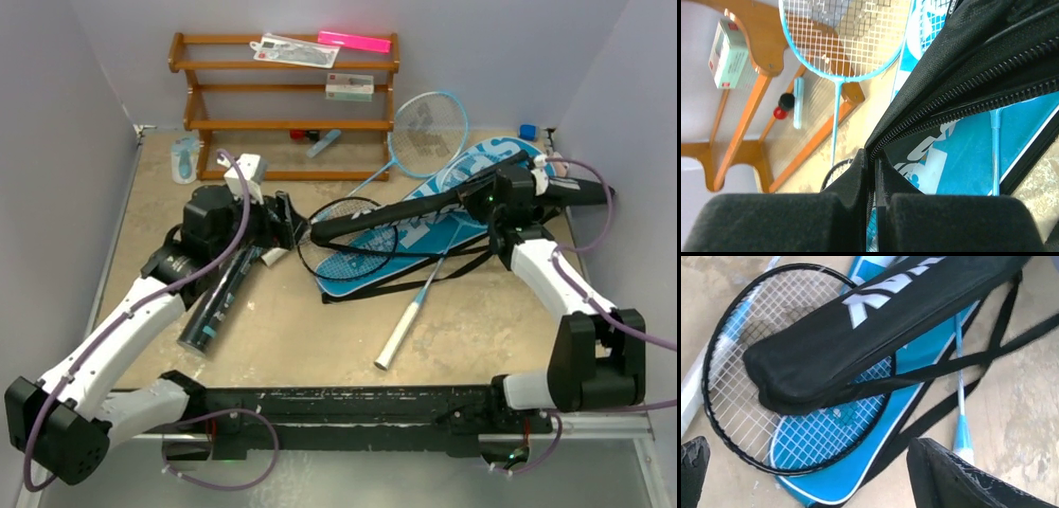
Measured left/right from the fingertips, the blue racket cover at [852, 456] sits 25 mm right.
